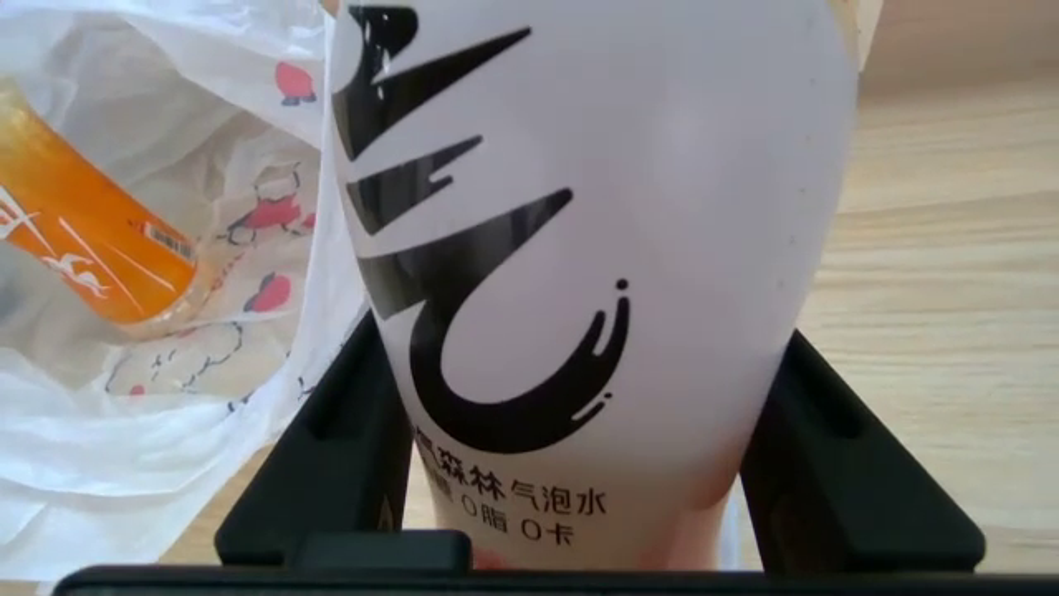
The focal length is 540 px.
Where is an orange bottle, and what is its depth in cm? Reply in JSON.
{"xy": [123, 259], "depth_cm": 31.4}
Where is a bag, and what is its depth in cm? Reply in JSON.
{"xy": [192, 115], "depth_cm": 40.2}
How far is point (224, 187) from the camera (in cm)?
42.4
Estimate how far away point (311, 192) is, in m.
0.405
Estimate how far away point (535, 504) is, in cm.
7.9
